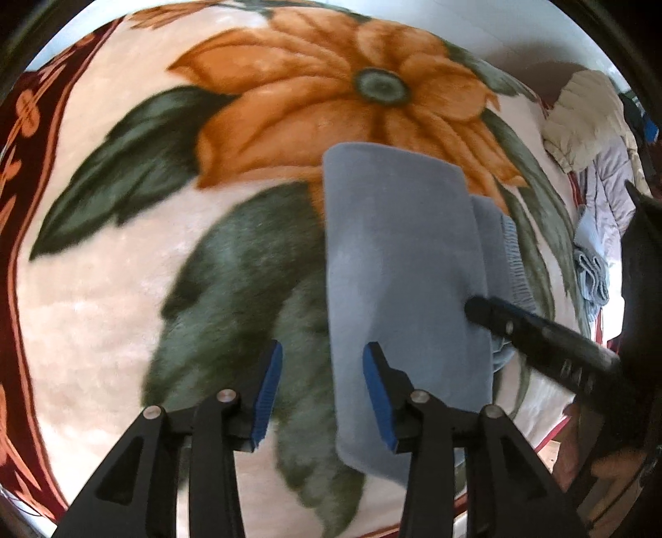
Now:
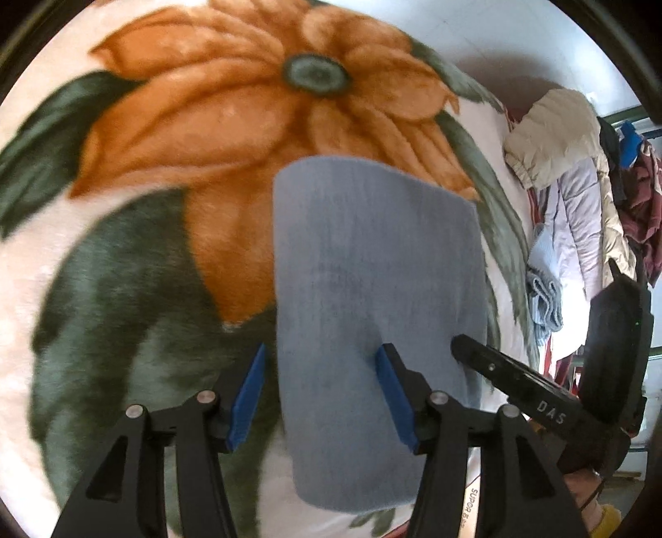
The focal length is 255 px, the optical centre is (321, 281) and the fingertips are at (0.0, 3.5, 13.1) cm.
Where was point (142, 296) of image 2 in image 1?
[286, 263]
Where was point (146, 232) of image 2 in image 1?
[284, 214]
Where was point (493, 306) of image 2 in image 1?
[546, 277]
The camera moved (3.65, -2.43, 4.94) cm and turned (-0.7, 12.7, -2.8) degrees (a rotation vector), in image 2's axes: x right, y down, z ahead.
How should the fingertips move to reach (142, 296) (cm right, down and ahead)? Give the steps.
In image 1: (286, 263)
Lens distortion: too large to triangulate
Depth ≈ 11.3 cm
Right of the camera ≈ -9.7 cm
Down from the camera ≈ 0.8 cm
Offset = (right, down, depth) − fingertips = (-9.7, 0.8, 11.3) − (0.0, 3.5, 13.1) = (-9.7, -2.7, -1.8) cm
Would the fingertips close on that exact spot? no
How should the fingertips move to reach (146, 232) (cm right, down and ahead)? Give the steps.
In image 1: (284, 214)
Lens distortion: too large to triangulate
Depth ≈ 11.9 cm
Right of the camera ≈ -10.0 cm
Down from the camera ≈ -2.8 cm
Offset = (right, down, depth) − fingertips = (-10.0, -2.8, 11.9) − (0.0, 3.5, 13.1) = (-10.0, -6.3, -1.2) cm
Would the fingertips close on that exact spot? no
